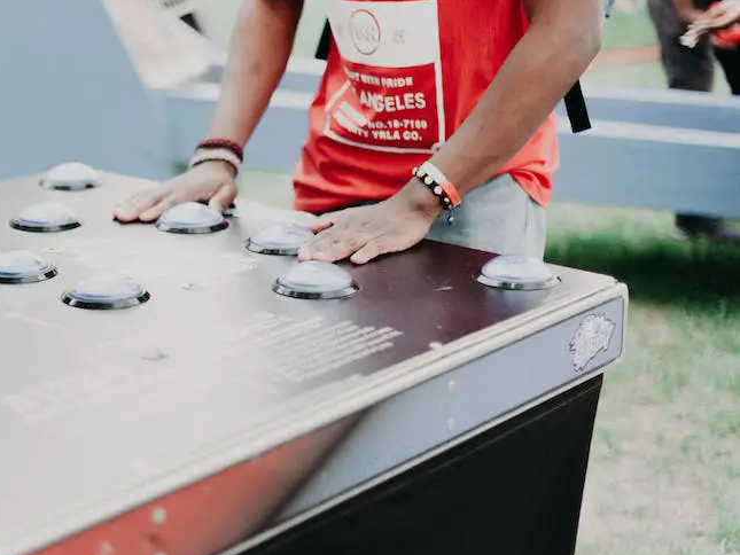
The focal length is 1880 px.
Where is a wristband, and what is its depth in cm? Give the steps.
Pixel: (439, 187)
Edges: (421, 164), (454, 220)
Apparent span = √((454 − 421)² + (220 − 164)²) = 65 px
Actual span ≈ 7.0 cm
Distance = focal length × actual span ÷ apparent span = 1880 × 7.0 ÷ 65 = 202.5 cm
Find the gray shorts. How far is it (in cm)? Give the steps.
Pixel: (496, 220)
Edges: (433, 224), (544, 220)
Apparent span = √((544 − 433)² + (224 − 220)²) = 111 px
Actual span ≈ 13.1 cm
Distance = focal length × actual span ÷ apparent span = 1880 × 13.1 ÷ 111 = 221.9 cm
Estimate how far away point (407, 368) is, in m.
1.582
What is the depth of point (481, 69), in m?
2.170
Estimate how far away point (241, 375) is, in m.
1.570
